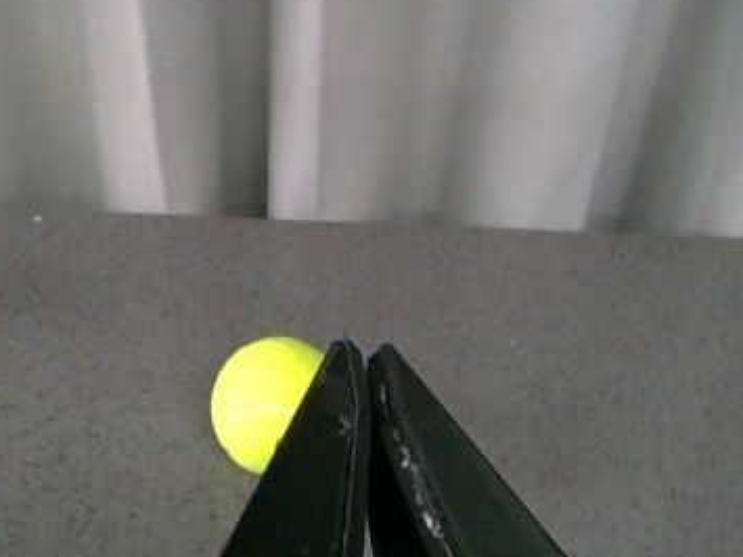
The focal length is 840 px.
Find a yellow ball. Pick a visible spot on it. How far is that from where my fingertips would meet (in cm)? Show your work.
Where the fingertips would meet: at (343, 367), depth ≈ 10.0 cm
Yellow ball: at (258, 400), depth ≈ 39.0 cm
Ahead = object depth − fingertip depth = 39.0 − 10.0 = 29.0 cm
Right of the fingertips ≈ -1.7 cm
Down from the fingertips ≈ 8.1 cm
Distance = √(ahead² + right² + down²) = √(29.0² + (-1.7)² + 8.1²) = 30.2 cm
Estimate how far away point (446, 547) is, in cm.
6.7
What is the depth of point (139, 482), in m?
0.418
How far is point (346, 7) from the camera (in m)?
0.522
